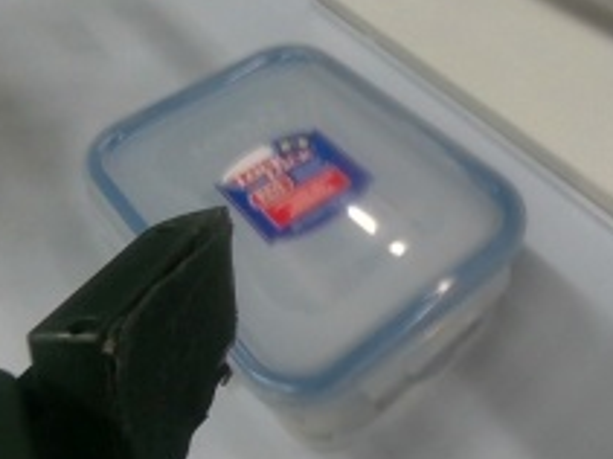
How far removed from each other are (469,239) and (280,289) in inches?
2.02

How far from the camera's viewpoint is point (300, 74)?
222 millimetres

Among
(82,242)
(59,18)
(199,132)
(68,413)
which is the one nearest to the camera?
(68,413)

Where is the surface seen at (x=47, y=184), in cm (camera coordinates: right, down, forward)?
(-10.4, -1.9, 27.9)

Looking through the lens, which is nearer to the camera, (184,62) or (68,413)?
(68,413)

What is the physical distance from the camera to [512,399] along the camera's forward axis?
186 mm

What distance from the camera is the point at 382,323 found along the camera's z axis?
15.4 cm

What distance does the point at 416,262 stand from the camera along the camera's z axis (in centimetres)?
16.4

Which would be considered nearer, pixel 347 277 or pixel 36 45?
pixel 347 277

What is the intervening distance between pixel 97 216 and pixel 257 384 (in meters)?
0.138

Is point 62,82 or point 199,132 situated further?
point 62,82

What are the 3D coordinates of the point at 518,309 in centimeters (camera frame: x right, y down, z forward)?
(7.2, 2.7, 20.5)

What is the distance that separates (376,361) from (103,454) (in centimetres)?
8.8

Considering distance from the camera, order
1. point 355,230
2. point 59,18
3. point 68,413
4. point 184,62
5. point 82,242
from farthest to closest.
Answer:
point 59,18 > point 184,62 > point 82,242 > point 355,230 > point 68,413

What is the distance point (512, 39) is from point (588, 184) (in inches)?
3.61

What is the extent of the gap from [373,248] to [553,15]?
7.37 inches

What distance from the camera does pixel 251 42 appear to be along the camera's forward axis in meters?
0.327

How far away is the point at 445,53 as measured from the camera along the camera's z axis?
0.278 metres

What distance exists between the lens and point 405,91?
0.286 metres

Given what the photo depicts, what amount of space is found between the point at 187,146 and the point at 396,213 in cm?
7.3

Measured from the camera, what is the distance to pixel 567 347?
19.3 centimetres

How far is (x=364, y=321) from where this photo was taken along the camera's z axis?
0.156 m

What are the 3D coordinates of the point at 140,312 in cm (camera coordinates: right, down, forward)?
(-1.7, 0.9, 7.2)
